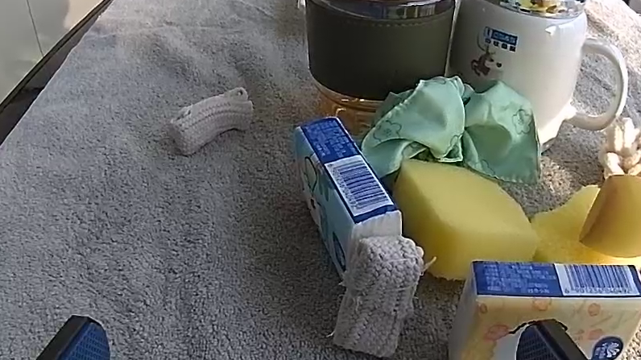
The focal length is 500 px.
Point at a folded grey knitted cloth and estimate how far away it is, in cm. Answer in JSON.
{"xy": [377, 295], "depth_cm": 19.0}
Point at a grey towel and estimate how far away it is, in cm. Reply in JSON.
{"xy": [154, 312], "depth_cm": 22.4}
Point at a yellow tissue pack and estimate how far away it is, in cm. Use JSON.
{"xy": [494, 327], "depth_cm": 16.6}
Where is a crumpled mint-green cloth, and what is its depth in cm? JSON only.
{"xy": [456, 134], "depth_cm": 24.4}
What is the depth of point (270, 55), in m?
0.412
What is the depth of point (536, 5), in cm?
24.5
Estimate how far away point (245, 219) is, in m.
0.267
